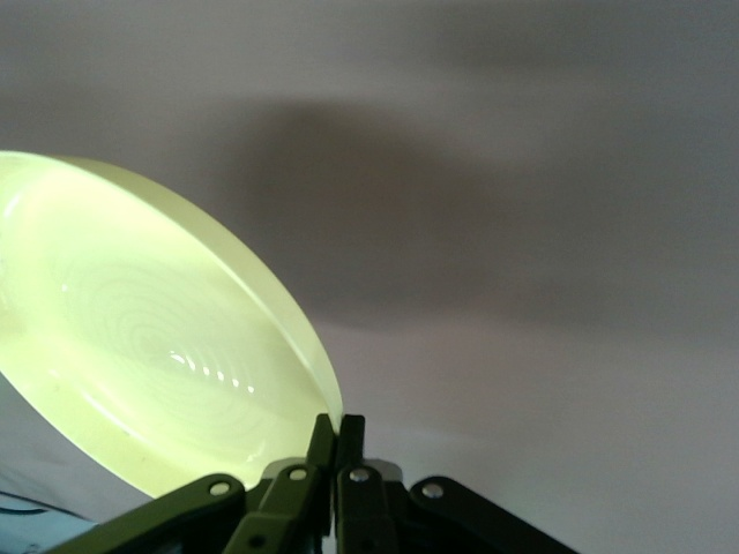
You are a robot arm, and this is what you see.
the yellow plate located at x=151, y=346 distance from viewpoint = 18.1 centimetres.
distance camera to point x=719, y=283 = 30.5 centimetres.
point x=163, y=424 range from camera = 20.6 centimetres.
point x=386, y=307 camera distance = 38.3 centimetres.
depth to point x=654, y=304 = 32.5 centimetres.
